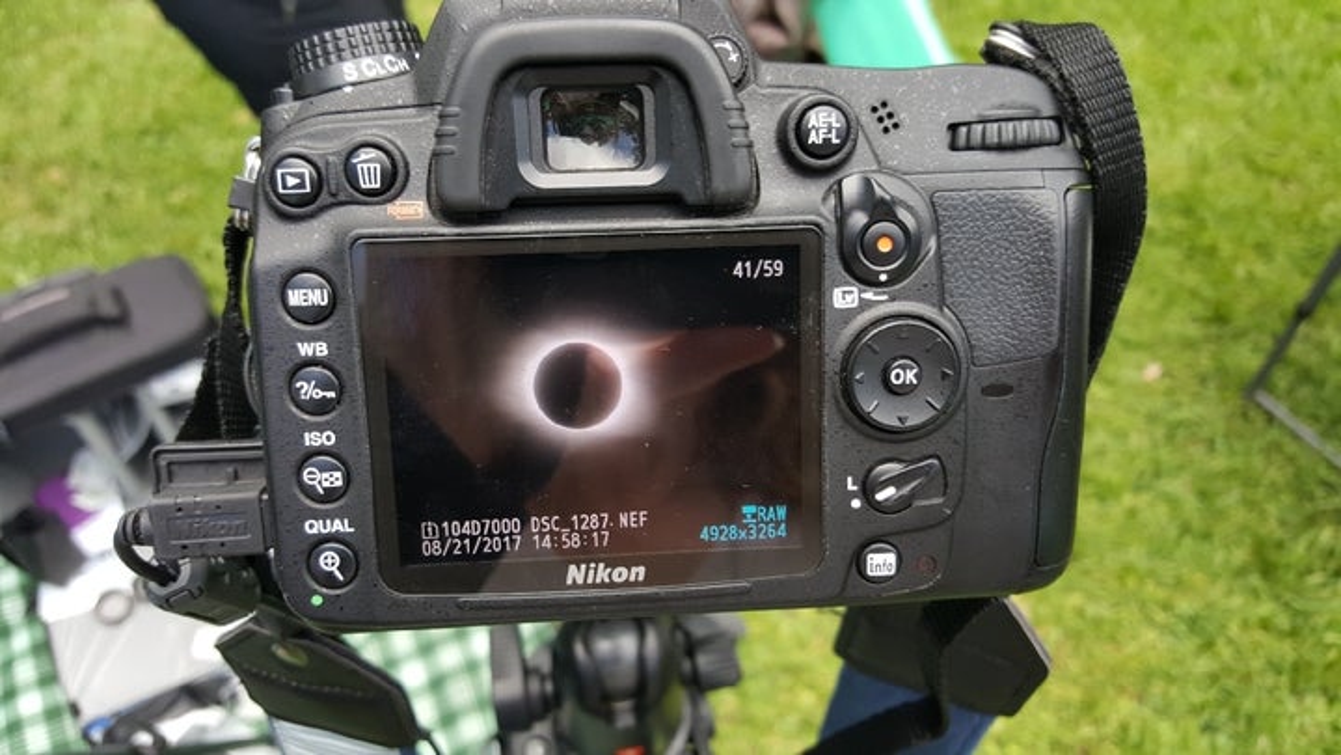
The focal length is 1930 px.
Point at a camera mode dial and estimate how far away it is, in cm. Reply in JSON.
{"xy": [352, 56], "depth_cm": 29.6}
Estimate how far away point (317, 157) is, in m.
0.292
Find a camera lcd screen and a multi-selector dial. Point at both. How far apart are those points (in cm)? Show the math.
Camera lcd screen: pixel (591, 407), depth ≈ 30.0 cm
Multi-selector dial: pixel (902, 375), depth ≈ 30.0 cm
Difference in the image plane ≈ 4.9 cm
Depth difference = 30.0 - 30.0 = 0.0 cm
Straight-line distance = sqrt(difference in the image plane^2 + depth difference^2) = sqrt(4.9^2 + 0.0^2) = 4.9 cm
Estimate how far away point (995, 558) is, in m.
0.311
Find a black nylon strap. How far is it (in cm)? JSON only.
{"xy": [1097, 144], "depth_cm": 29.9}
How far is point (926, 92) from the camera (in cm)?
29.9
